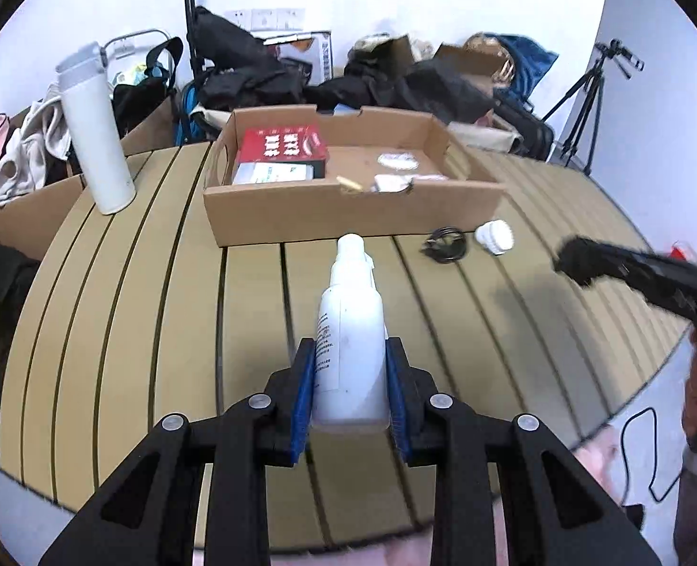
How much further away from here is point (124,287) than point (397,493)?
6.7 centimeters
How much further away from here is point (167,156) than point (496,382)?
16.1 centimeters
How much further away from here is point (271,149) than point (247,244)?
5.5 centimeters
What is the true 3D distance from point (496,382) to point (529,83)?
104.4 centimeters
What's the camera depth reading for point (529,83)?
69.4 centimeters
